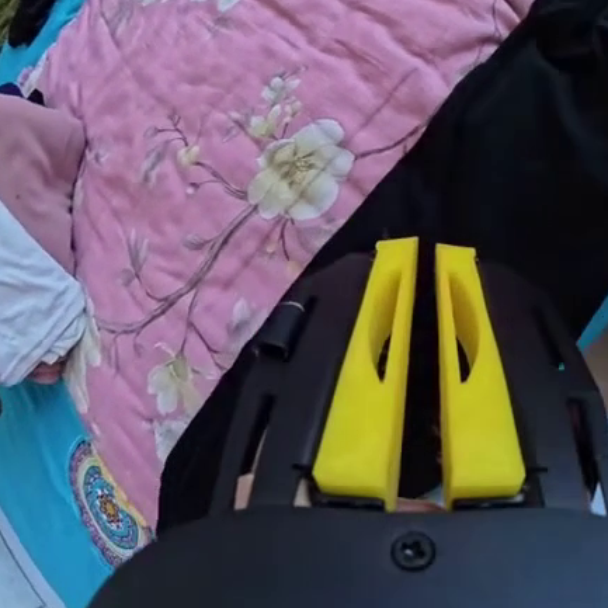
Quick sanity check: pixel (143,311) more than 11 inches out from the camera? yes
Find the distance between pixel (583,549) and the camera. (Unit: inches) 1.7
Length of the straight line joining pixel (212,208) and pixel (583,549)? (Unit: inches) 15.4
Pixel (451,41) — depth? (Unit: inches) 11.0
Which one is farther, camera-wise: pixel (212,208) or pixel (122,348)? pixel (122,348)
